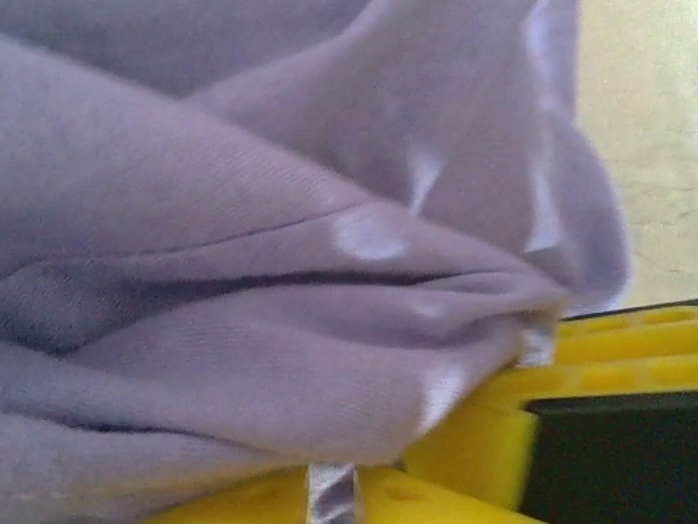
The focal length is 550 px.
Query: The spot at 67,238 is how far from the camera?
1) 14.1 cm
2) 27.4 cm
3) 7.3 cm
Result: 3
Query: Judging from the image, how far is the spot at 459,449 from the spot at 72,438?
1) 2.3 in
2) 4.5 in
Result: 1
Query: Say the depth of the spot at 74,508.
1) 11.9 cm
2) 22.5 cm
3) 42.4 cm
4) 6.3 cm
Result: 4
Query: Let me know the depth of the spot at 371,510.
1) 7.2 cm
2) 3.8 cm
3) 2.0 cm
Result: 1
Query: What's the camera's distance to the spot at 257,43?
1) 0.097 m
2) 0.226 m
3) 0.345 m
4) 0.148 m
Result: 1
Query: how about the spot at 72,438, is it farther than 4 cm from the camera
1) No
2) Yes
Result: 2
